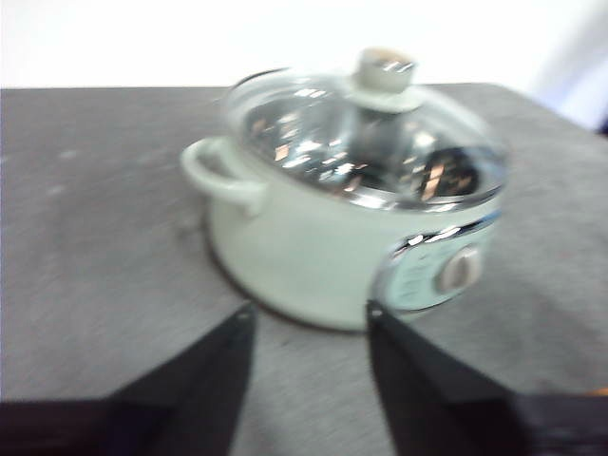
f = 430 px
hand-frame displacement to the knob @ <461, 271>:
Right: 0.11m, down: 0.06m and forward: 0.16m
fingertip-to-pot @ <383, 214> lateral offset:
Right: 0.05m
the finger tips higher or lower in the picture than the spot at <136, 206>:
Lower
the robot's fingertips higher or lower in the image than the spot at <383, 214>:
Lower
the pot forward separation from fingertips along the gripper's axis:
0.14m
